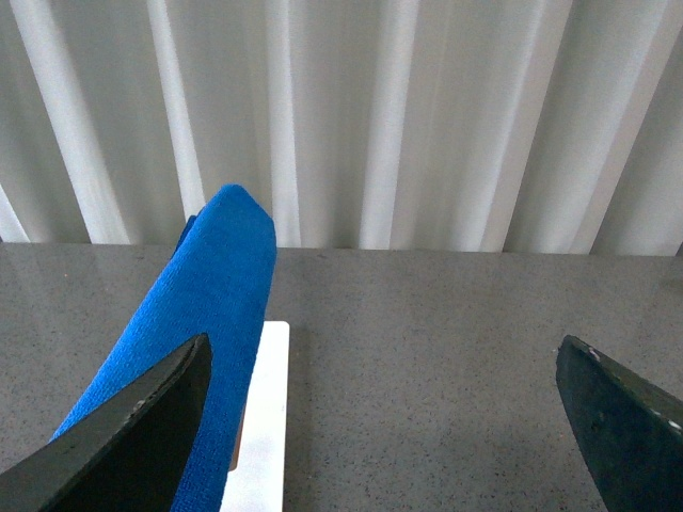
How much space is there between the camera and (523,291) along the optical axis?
62.1 cm

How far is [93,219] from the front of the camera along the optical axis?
25.97 inches

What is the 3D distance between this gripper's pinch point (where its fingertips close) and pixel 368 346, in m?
0.410

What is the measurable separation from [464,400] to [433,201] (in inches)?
13.58

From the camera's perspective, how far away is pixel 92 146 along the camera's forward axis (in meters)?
0.591

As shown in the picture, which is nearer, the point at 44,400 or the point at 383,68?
the point at 44,400

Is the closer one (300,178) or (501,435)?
(501,435)

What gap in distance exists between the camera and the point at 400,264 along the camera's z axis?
0.670 meters

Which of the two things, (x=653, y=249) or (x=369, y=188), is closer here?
(x=369, y=188)

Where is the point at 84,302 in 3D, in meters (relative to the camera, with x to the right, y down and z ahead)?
(-0.336, 0.053, 0.555)

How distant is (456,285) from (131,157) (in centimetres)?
51.9

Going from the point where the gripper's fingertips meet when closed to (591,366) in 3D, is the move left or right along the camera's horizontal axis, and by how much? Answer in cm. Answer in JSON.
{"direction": "right", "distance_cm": 4.4}

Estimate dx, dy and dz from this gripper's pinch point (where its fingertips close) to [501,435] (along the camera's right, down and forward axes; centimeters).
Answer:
(14.4, 14.5, 30.3)

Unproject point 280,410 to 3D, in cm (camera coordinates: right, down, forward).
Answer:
(-5.9, 14.4, 41.5)

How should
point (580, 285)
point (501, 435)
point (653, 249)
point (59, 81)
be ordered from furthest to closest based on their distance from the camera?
point (653, 249)
point (580, 285)
point (59, 81)
point (501, 435)

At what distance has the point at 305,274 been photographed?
633mm

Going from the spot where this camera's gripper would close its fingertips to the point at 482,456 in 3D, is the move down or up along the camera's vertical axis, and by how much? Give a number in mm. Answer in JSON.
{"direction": "down", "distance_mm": 155}

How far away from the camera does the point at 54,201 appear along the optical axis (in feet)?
2.221

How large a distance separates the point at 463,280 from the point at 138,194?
51.9 cm

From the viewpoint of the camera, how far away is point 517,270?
26.41 inches

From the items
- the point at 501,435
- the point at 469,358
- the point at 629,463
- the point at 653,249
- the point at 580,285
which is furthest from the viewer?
the point at 653,249

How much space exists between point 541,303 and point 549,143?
0.804 feet

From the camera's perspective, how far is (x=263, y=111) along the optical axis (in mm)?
596

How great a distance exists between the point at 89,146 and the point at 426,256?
0.524m

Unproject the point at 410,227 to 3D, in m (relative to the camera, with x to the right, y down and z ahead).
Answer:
(0.113, -0.056, 0.692)

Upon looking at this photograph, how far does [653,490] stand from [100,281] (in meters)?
0.654

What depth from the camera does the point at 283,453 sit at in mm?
376
